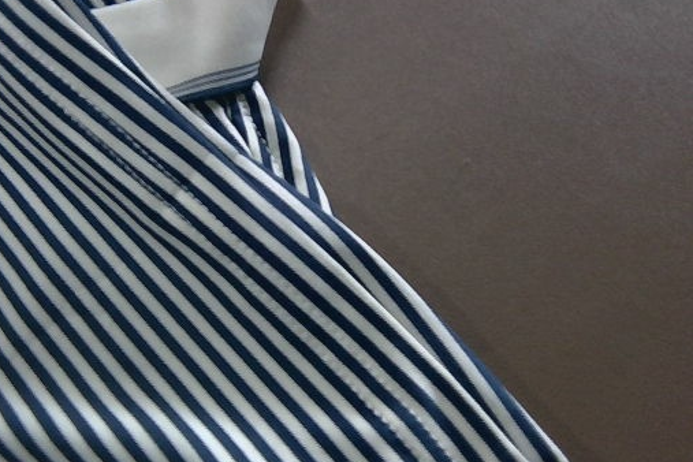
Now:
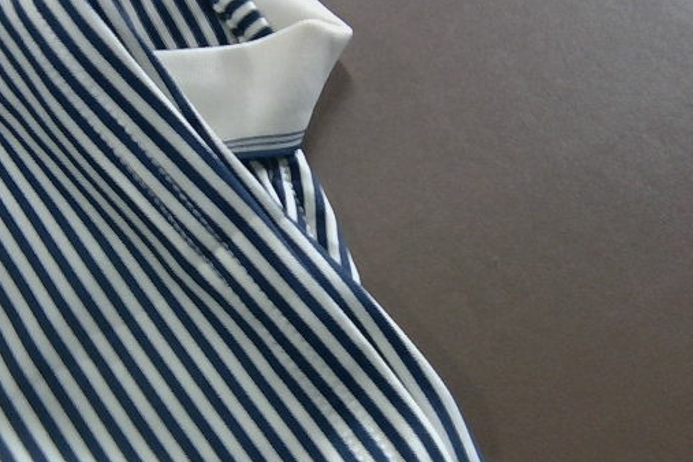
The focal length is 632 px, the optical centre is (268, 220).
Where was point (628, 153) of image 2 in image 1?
[599, 32]
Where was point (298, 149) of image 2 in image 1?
[255, 82]
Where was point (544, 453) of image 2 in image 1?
[533, 346]
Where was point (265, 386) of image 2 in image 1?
[243, 314]
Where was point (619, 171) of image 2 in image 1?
[591, 52]
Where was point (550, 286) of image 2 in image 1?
[526, 180]
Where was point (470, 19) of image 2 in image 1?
out of view
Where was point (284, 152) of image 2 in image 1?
[240, 86]
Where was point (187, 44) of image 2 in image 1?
out of view
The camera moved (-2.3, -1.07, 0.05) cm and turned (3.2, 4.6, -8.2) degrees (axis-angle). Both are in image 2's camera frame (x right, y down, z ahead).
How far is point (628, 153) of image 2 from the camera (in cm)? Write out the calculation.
Match in image 1: (599, 32)
Lens distortion: small
Without the rotation = (599, 32) rotated by (-3.2, -4.6, 8.2) degrees = (553, 119)
Disparity in x = 553 − 628 = -75 px
Pixels from centre = 553 − 268 = 285 px
Depth = (focal length × move right − pixels from centre × move ahead) ÷ disparity = (632 × (-2.3) − 285 × 0.05) ÷ (-75) = (-1453.6 − 14.25) ÷ (-75) = -1467.85 ÷ (-75) = 19.6 cm
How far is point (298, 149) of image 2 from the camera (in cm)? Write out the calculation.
Match in image 1: (255, 82)
Lens distortion: small
Without the rotation = (255, 82) rotated by (-3.2, -4.6, 8.2) degrees = (222, 114)
Disparity in x = 222 − 298 = -76 px
Pixels from centre = 222 − 268 = -46 px
Depth = (focal length × move right − pixels from centre × move ahead) ÷ disparity = (632 × (-2.3) − (-46) × 0.05) ÷ (-76) = (-1453.6 − (-2.3)) ÷ (-76) = -1451.3 ÷ (-76) = 19.1 cm
